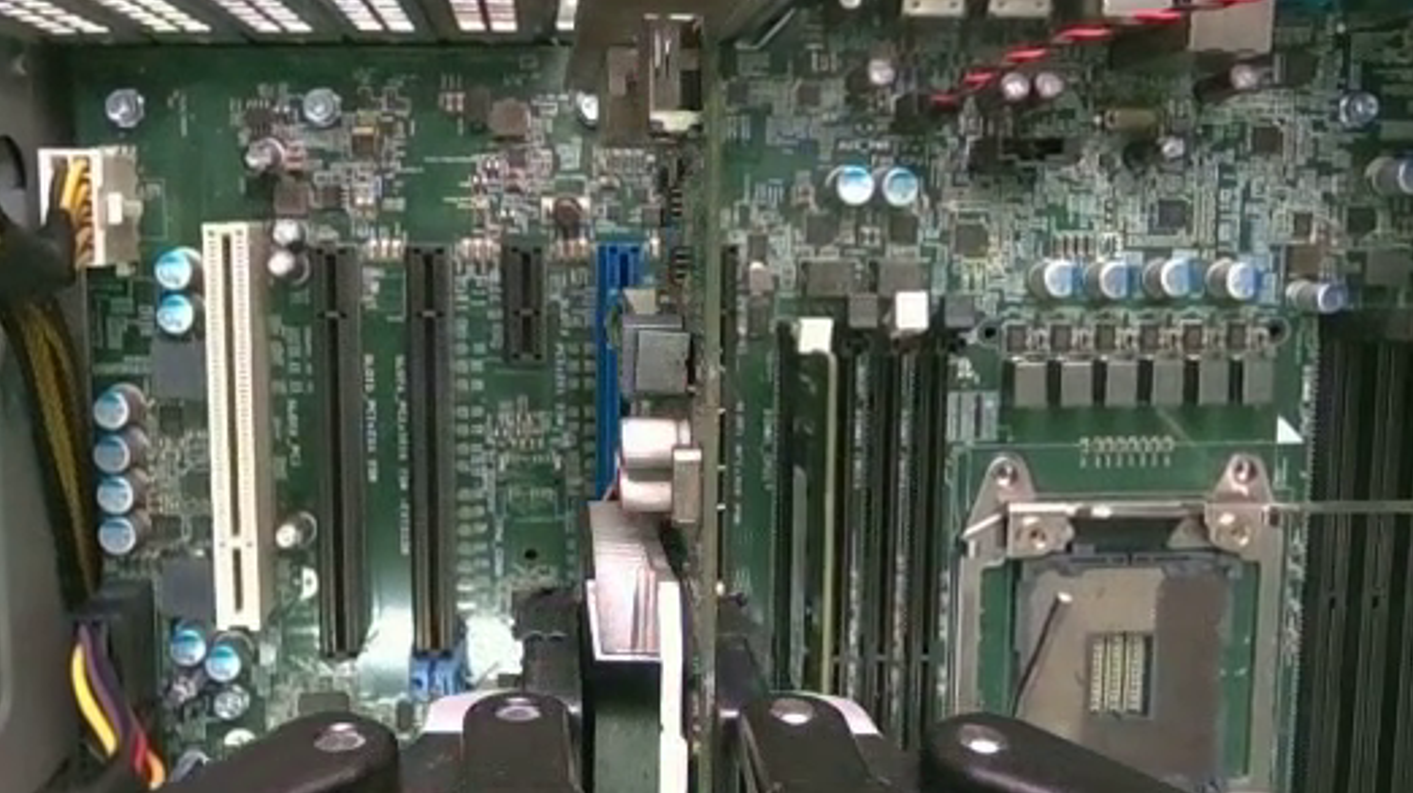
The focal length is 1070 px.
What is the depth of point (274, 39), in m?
0.223
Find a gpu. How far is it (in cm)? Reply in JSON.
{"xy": [634, 696], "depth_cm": 12.2}
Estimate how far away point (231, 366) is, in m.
0.223
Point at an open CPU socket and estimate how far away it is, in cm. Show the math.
Position in the image: (1116, 645)
Opposite edges: (954, 637), (1279, 637)
Apparent size = 1279 - 954 = 325 px
Actual size ~ 7.8 cm
Depth = focal length * actual size / apparent size = 1070 * 7.8 / 325 = 25.7 cm
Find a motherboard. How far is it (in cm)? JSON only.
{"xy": [442, 174], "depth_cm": 23.1}
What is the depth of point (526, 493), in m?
0.237
